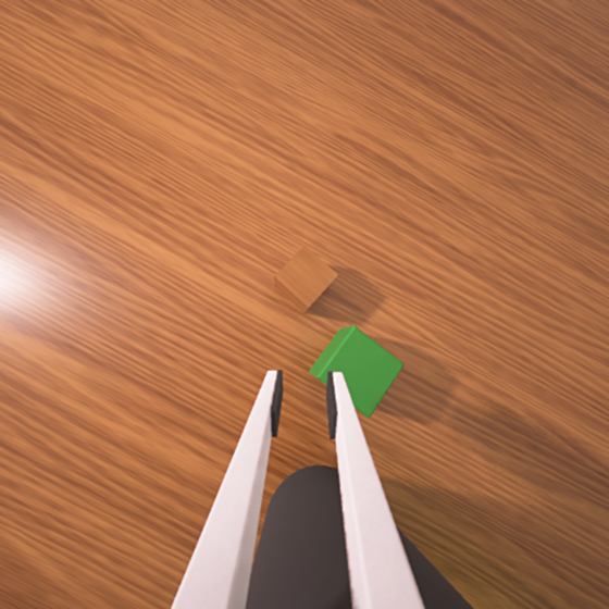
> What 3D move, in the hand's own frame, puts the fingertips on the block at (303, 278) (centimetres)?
left 0.2 centimetres, up 2.1 centimetres, forward 6.7 centimetres
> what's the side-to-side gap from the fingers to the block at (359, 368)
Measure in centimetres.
right 2.9 centimetres
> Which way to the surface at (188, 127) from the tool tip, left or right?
left
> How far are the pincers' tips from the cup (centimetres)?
5.3 centimetres
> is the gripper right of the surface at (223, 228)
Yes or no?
yes
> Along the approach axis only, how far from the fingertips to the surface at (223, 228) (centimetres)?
10.6 centimetres
